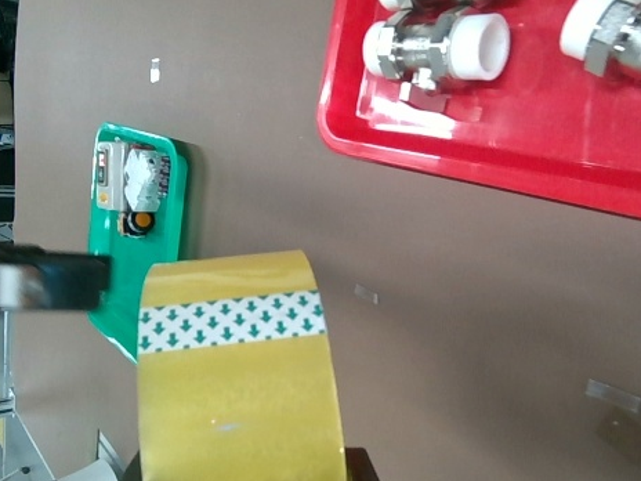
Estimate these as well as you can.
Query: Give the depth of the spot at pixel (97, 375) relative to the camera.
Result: Depth: 951mm.
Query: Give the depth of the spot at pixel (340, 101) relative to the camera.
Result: Depth: 489mm.
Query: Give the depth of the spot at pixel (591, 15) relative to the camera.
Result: Depth: 307mm.
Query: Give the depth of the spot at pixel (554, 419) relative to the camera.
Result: Depth: 364mm.
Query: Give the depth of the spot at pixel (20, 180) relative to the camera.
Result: Depth: 1263mm.
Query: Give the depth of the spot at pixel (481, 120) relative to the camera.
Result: Depth: 403mm.
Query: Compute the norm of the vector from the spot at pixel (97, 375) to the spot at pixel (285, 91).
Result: Somewhere around 674mm.
